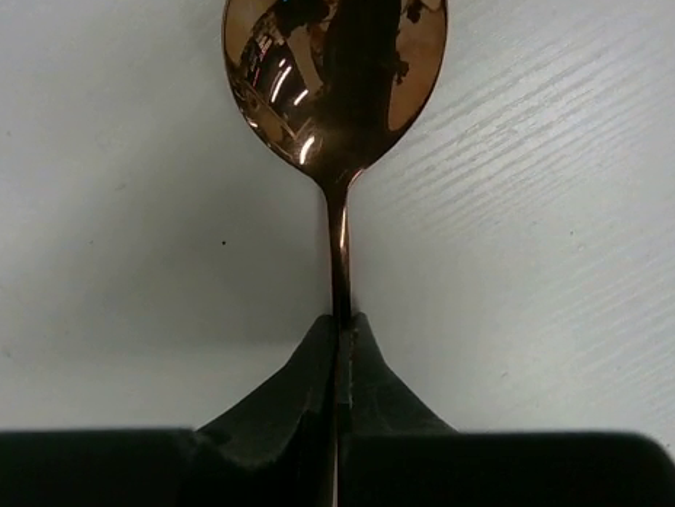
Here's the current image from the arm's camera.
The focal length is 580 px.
So how far away from us is the point at (431,150) in this picture? Give it in millimetres. No need to be exact. 134 millimeters.
How far does the camera sit from the point at (460,399)? Give it in millimetres. No need to be exact. 178 millimeters.
what's the real distance the point at (460,399) to the point at (370,67)
Give it in millimetres. No need to be exact. 110 millimeters.
Can you tell how far the point at (370,67) is from the camera? Give it in millimetres. No need to be exact. 113 millimeters.
depth of the point at (191,270)
Give it in millimetres. No need to be exact. 144 millimeters.
